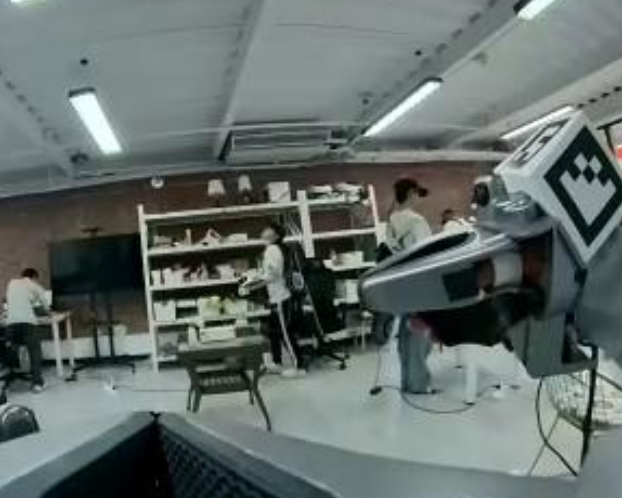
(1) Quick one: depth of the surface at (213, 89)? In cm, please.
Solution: Depth: 277.4 cm.
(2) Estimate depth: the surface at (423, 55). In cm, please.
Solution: I'd say 297.0 cm.
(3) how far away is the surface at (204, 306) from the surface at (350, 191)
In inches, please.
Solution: Somewhere around 88.3 in.
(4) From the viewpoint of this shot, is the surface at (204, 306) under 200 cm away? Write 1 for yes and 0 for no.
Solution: 0
